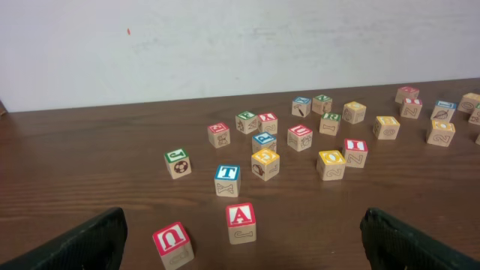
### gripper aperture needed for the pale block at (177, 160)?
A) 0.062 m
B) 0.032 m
B)

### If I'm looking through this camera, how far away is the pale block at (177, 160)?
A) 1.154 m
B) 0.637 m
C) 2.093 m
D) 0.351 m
D)

